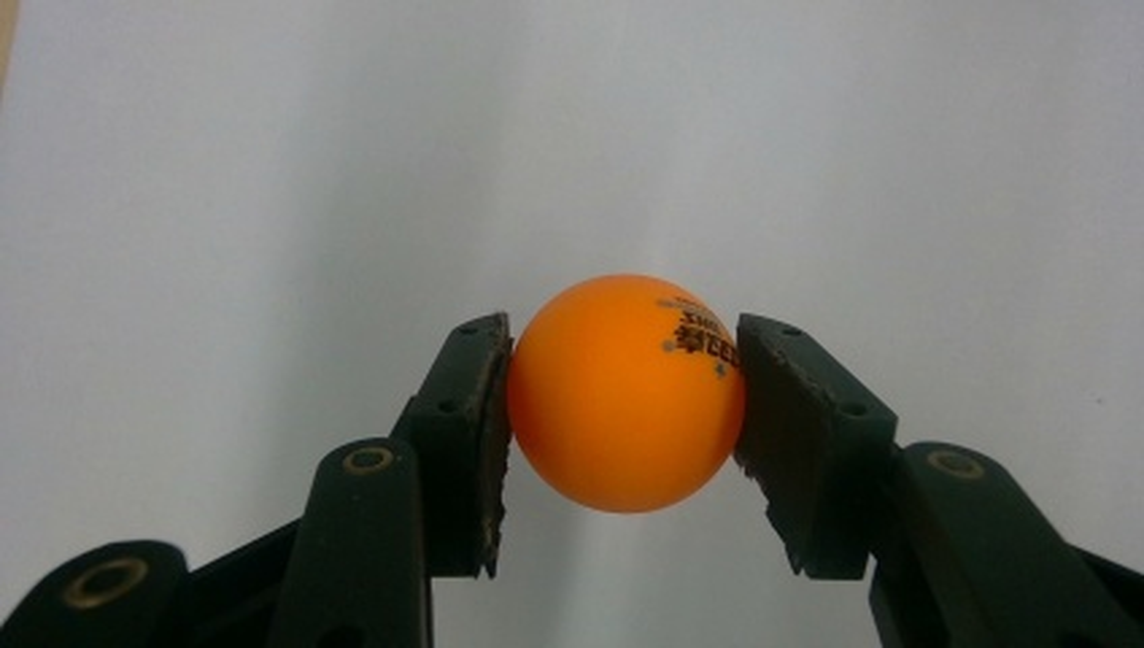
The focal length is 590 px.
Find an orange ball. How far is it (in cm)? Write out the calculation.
Location: (624, 379)
Endpoints: (508, 394), (743, 394)
Size in pixels = 743 - 508 = 235 px
Physical size ≈ 3.3 cm
Depth = focal length × physical size / size in pixels = 590 × 3.3 / 235 = 8.3 cm
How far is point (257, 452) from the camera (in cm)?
20.1
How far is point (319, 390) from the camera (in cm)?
19.9
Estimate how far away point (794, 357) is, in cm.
8.1
